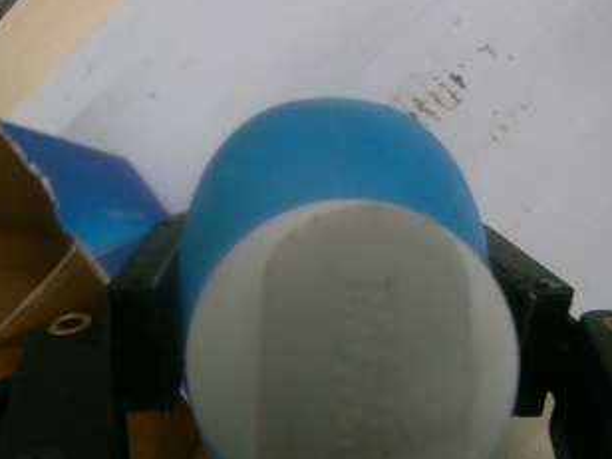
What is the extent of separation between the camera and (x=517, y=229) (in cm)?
36.2

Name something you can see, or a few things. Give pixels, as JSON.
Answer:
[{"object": "white cap", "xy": [350, 326]}]

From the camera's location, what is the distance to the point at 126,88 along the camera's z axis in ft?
1.27

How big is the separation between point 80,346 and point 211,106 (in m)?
0.35

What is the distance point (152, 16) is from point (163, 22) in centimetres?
1.3

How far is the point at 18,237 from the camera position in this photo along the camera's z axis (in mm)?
337

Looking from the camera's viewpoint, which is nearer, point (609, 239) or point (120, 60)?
point (609, 239)

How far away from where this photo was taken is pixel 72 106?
1.292ft

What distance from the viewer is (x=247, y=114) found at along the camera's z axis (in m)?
0.38

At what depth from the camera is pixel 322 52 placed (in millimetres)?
371

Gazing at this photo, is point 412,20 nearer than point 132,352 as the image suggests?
No

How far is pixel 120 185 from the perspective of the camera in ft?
1.08

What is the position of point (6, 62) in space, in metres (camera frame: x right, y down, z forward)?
(-0.297, -0.166, 0.404)

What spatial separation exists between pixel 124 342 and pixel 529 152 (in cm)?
36.5

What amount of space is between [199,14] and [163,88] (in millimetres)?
73

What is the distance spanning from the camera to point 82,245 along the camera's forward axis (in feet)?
0.75

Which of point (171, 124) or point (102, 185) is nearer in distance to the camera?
point (102, 185)

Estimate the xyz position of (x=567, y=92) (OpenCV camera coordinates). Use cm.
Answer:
(20.6, -10.9, 35.5)
